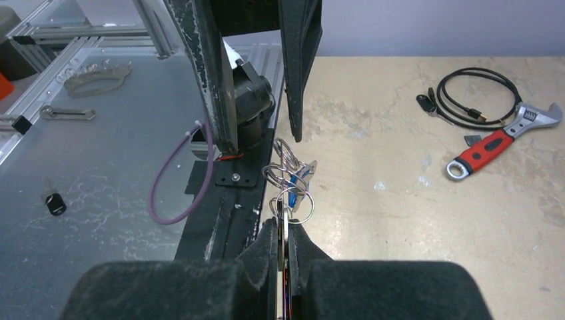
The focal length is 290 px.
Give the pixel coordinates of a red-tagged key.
I don't see any red-tagged key in this image.

Range to the point at 399,137? Roughly is fine.
Approximately 51 cm.

Distance from the point at 348,151 to the point at 376,237? Roughly is fine.
It comes to 16 cm.

What is the distance between the black-headed key at pixel 53,202 and the point at 72,25, measured point to point? Roughly is fine.
Just about 73 cm.

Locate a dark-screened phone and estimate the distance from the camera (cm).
I don't see any dark-screened phone in this image.

